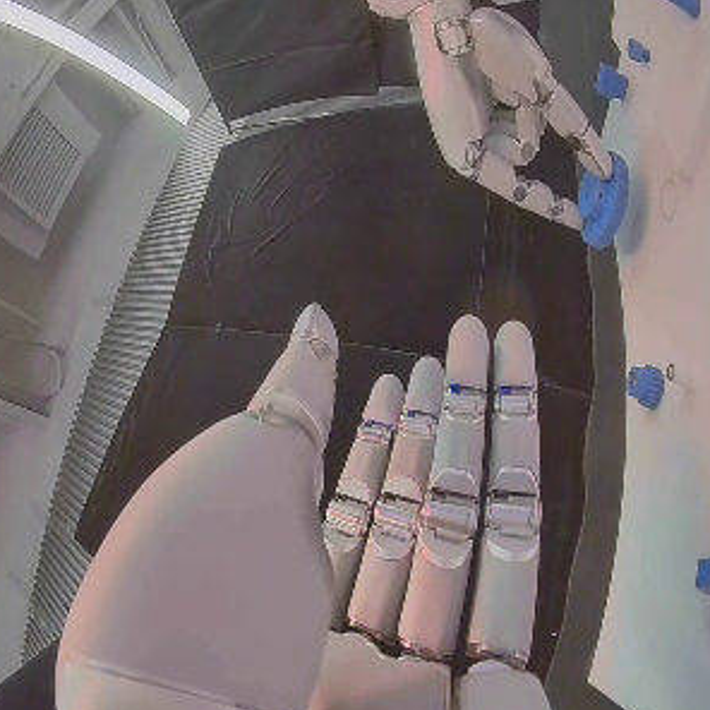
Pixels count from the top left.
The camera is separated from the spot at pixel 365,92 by 46.0 inches.
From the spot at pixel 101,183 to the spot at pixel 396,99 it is 67.8 inches.
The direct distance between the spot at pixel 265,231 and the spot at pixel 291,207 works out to 4.3 inches.
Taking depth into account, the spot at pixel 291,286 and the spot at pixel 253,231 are 11.1 inches apart.
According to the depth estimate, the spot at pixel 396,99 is 45.6 inches from the camera.
